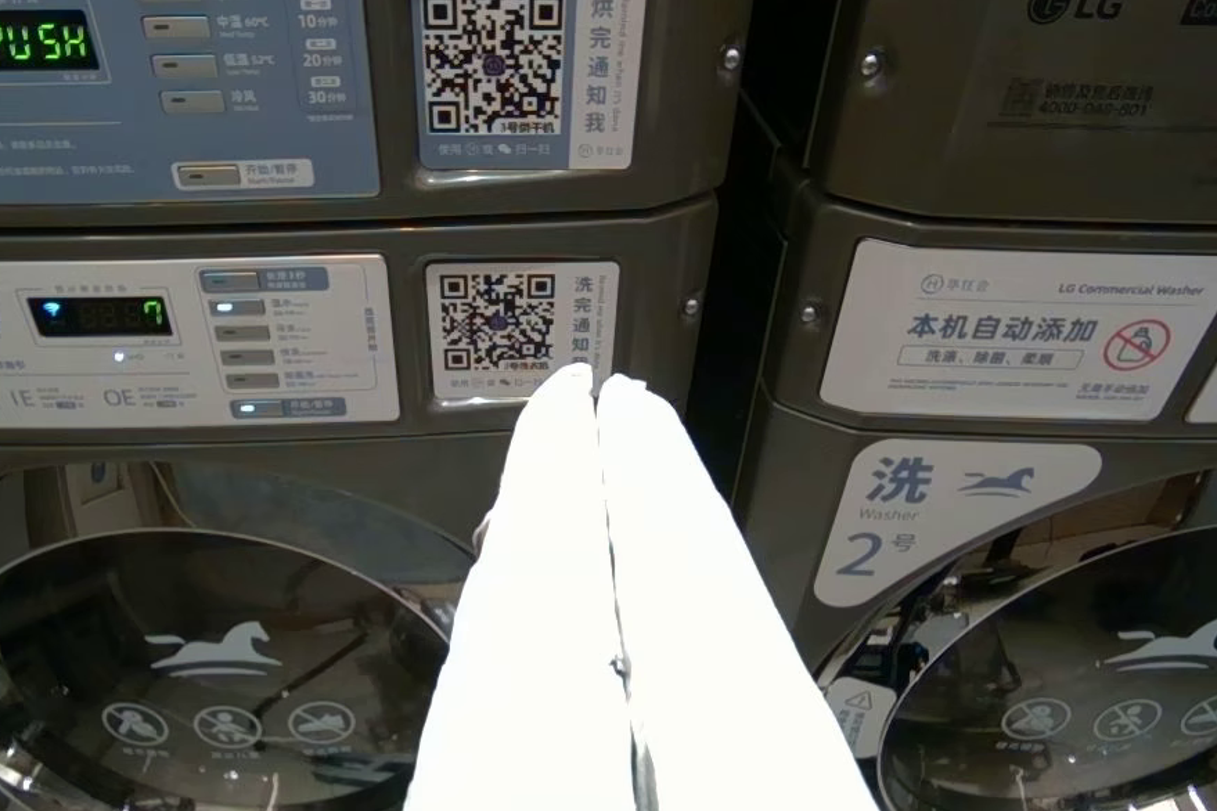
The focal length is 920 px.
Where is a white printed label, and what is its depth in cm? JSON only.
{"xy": [1018, 334], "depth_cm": 49.0}
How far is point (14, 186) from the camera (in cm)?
42.2
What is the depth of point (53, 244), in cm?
44.3
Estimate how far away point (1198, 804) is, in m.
0.835
